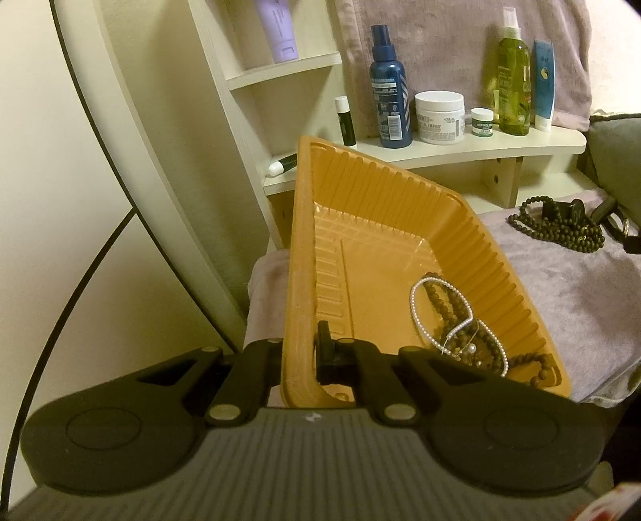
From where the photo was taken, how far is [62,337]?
0.747 ft

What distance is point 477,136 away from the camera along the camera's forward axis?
32.2cm

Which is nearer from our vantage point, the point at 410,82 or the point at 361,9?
the point at 361,9

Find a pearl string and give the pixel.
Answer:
[417, 309]

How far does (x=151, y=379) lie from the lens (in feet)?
0.214

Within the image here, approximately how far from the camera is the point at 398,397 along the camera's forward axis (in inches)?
2.48

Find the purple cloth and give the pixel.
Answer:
[581,289]

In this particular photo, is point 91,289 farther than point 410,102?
No

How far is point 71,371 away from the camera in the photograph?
8.91 inches

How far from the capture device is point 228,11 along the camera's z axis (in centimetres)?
25.7

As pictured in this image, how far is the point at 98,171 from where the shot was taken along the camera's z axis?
309 mm

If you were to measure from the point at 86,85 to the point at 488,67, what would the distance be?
21.08 inches

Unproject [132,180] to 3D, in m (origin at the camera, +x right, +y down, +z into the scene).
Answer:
(-0.258, -0.107, 0.365)

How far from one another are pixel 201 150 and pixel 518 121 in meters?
0.443

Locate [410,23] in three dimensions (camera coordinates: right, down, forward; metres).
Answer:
(0.115, -0.276, 0.265)

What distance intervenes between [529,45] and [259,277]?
0.493 meters

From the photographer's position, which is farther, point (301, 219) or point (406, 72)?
point (406, 72)

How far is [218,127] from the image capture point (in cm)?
37.6

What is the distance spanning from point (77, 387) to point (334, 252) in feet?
1.025

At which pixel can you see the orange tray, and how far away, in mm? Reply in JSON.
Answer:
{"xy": [385, 192], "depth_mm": 302}
